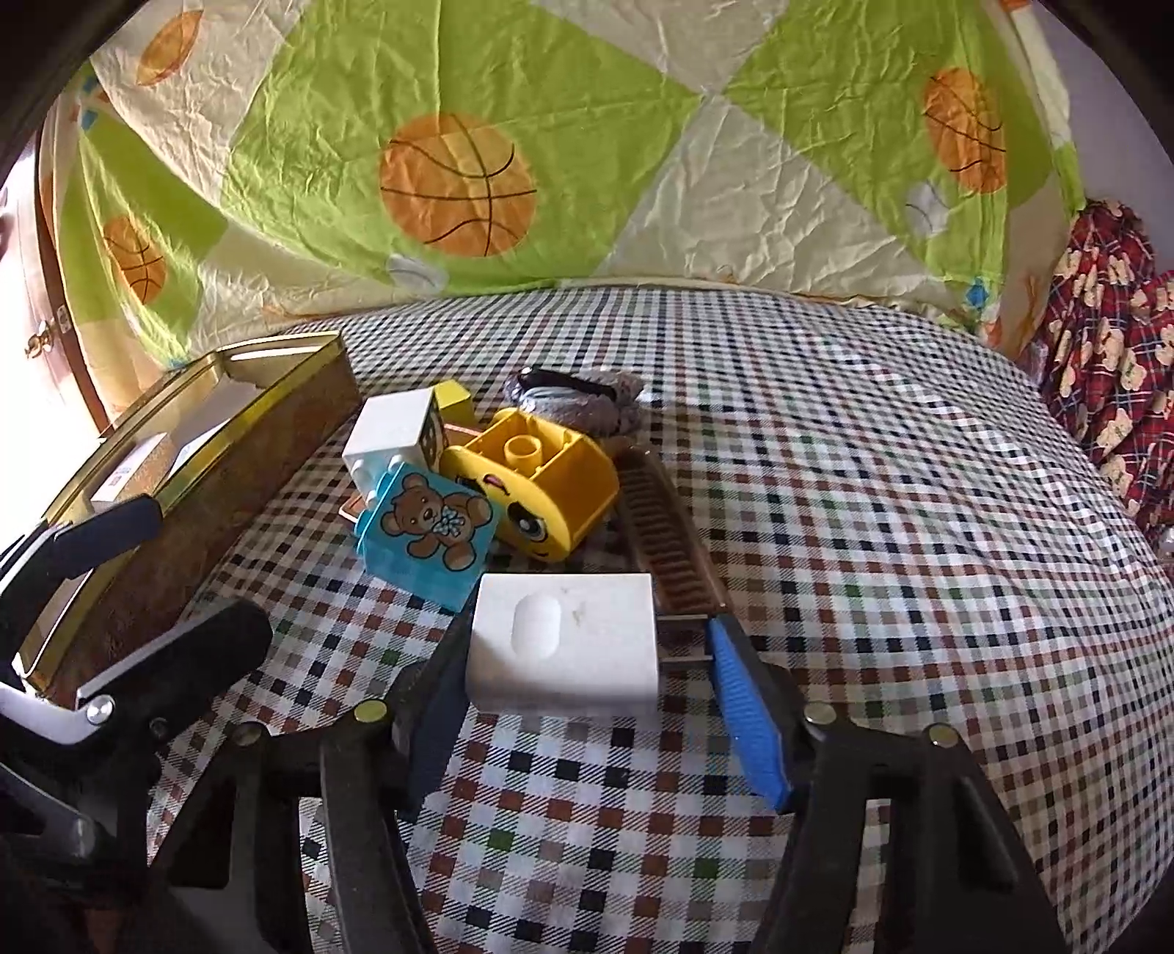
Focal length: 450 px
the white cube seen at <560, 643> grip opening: 4.5 cm
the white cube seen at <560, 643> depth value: 10.4 cm
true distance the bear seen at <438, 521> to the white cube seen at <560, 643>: 5.8 cm
